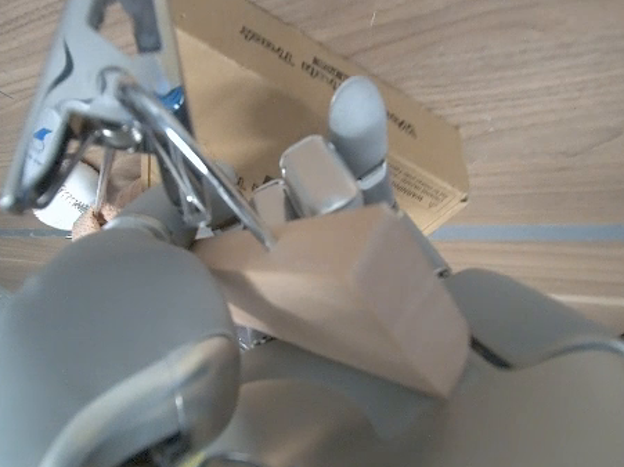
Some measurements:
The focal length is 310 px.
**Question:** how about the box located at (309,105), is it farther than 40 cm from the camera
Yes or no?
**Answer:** no

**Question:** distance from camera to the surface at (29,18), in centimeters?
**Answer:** 22.5 cm

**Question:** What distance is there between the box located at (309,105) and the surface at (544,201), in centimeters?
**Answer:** 21.8 cm

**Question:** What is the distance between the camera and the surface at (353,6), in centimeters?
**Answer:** 19.3 cm

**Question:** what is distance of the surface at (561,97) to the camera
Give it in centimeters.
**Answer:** 21.4 cm

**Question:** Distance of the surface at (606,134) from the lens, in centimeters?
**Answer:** 22.6 cm

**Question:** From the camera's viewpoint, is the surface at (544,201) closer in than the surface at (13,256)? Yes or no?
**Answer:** yes

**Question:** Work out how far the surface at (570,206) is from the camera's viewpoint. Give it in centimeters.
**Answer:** 27.1 cm

